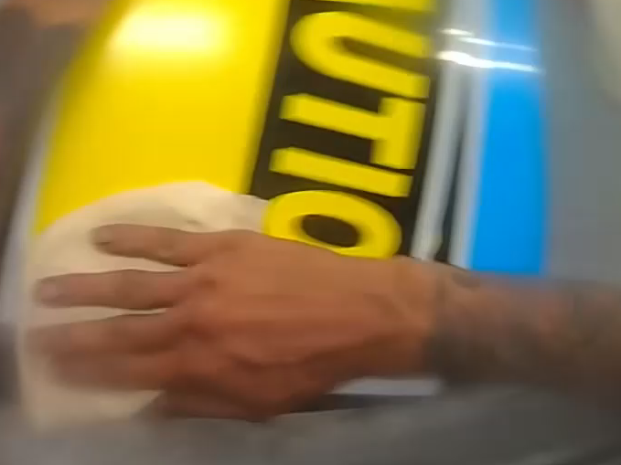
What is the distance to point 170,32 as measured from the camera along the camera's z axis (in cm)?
29.5

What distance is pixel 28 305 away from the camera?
11.30 inches

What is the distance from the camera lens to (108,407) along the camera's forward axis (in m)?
0.29

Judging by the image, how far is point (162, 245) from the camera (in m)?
0.29

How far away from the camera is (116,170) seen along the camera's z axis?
297 millimetres

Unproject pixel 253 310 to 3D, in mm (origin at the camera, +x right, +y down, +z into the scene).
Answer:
(-27, 37, 268)

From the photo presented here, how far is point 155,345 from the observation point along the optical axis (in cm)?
27.8

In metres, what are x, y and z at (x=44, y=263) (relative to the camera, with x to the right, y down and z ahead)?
(-0.146, 0.021, 0.290)

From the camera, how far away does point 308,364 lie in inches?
10.86

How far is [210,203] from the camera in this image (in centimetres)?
30.4

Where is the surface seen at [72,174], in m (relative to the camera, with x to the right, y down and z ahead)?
(-0.132, -0.031, 0.292)

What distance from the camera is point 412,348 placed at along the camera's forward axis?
0.917ft
